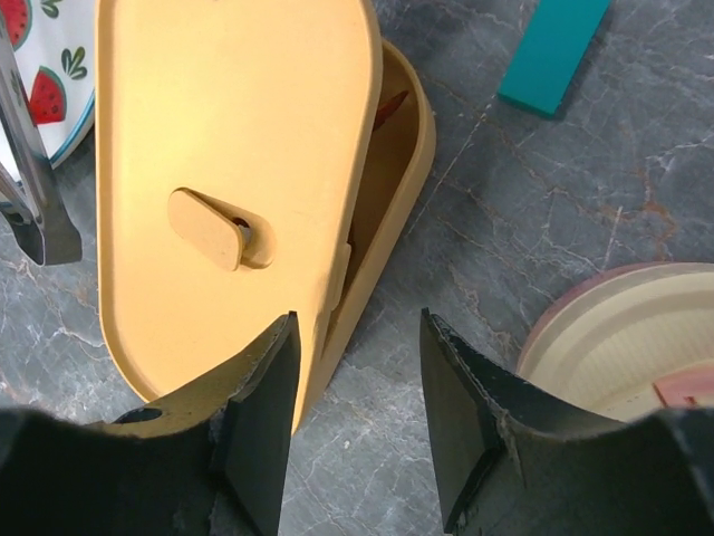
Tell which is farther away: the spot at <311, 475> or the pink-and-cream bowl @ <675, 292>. The spot at <311, 475>.
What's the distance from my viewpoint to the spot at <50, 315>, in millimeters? It's roughly 298 mm from the lens.
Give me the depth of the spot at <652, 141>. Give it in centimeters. 19.7 cm or so.
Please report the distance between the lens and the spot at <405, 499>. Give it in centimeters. Looks like 24.1 cm.
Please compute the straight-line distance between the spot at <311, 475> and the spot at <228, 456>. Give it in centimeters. Around 20.8 cm, point to point.
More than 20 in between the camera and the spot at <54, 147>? No.
